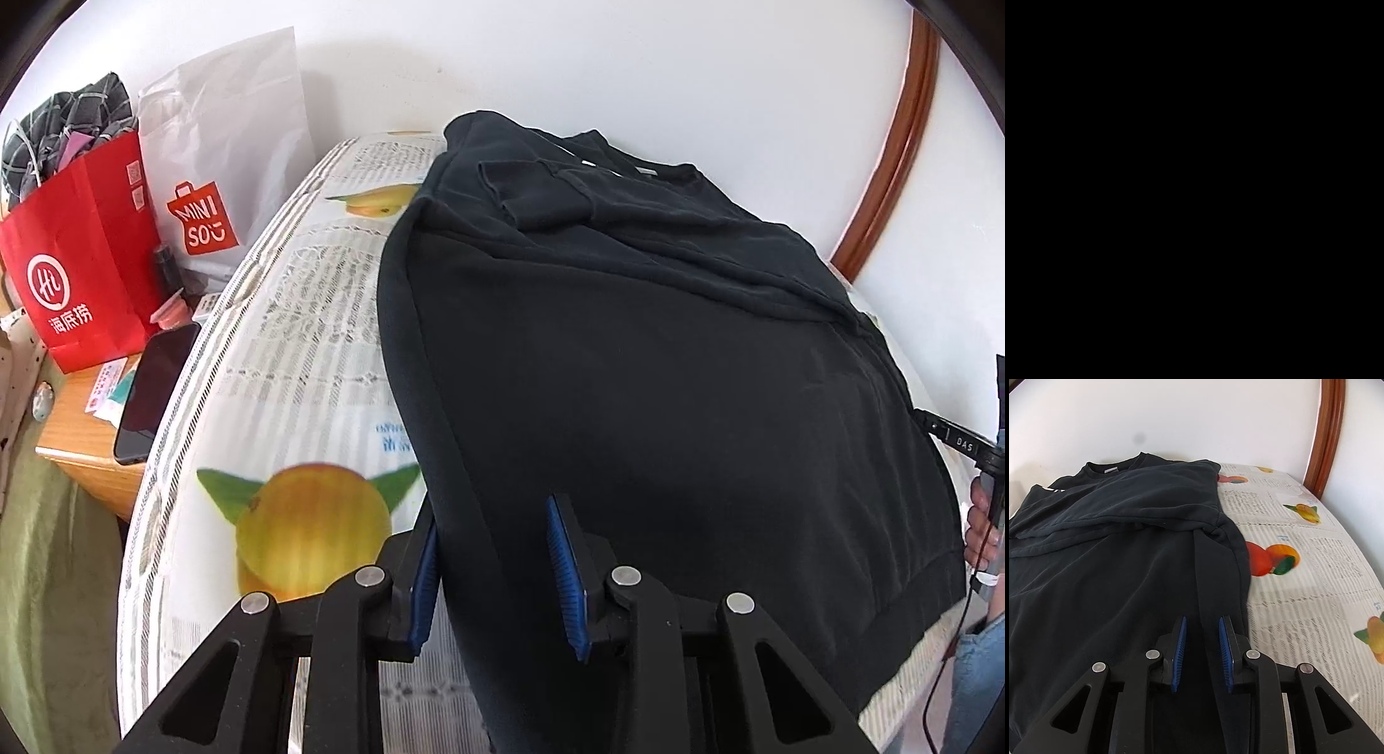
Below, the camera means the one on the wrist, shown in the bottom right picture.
Is point x=1122, y=622 at less than 200 millimetres from the camera? Write 1 for yes and 0 for no. -> 1
From this vantage point, how far off is point x=1189, y=572 in mm? -> approximately 157 millimetres
How far from the camera would you say the cloth at pixel x=1223, y=581 is in mm? -> approximately 149 millimetres
distance camera point x=1125, y=457
(in mm) -> approximately 418 millimetres
Does point x=1067, y=471 or point x=1095, y=532 sit farther from the camera? -> point x=1067, y=471
For this image, determine the depth of point x=1336, y=678. (in mm) -> approximately 100 millimetres
